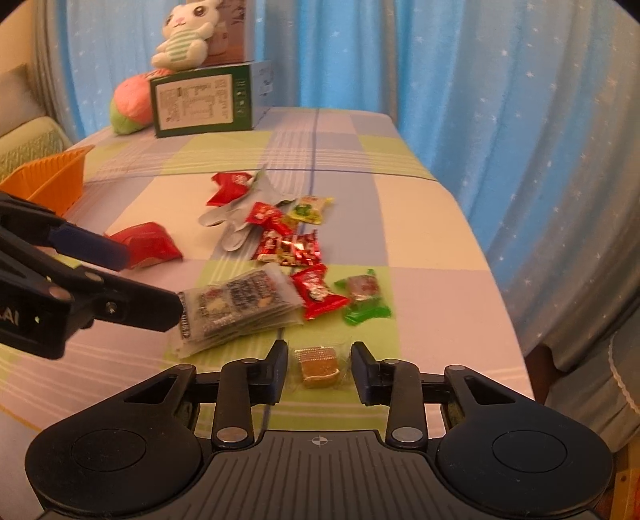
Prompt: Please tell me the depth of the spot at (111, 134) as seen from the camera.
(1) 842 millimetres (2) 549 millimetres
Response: (2)

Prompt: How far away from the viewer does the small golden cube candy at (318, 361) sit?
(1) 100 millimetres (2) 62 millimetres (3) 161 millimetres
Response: (3)

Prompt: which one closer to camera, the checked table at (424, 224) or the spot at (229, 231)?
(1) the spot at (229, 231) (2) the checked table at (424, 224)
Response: (1)

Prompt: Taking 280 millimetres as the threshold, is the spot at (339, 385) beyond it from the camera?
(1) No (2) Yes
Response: (1)

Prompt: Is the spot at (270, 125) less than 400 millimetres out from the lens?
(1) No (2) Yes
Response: (1)

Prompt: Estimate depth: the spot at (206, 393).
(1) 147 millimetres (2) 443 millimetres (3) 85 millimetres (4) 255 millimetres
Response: (3)

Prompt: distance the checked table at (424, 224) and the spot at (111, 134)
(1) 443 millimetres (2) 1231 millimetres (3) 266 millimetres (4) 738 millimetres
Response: (4)

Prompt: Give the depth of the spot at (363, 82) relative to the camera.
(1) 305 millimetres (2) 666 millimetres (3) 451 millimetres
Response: (2)

